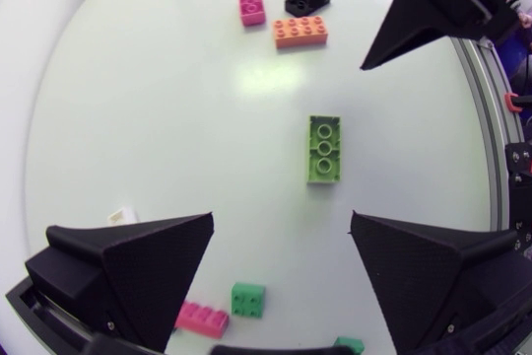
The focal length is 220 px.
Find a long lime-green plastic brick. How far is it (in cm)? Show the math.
Position in the image: (324, 124)
Edges: (324, 116), (324, 182)
Apparent size = 182 - 116 = 66 px
Real size: about 6.3 cm
Depth = focal length * real size / apparent size = 220 * 6.3 / 66 = 21.0 cm
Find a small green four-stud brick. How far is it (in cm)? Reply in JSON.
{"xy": [247, 294], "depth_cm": 18.7}
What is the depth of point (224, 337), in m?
0.20
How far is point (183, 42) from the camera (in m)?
0.26
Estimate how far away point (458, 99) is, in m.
0.23
